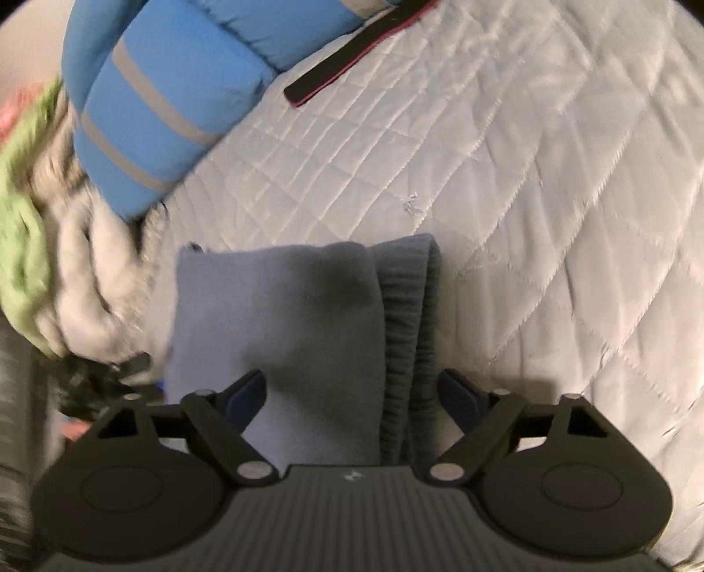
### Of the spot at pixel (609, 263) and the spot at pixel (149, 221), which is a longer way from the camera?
The spot at pixel (149, 221)

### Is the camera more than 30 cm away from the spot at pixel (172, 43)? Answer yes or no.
Yes

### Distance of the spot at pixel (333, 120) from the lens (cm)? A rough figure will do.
~31 cm

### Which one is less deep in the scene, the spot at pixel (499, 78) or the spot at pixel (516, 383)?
The spot at pixel (516, 383)

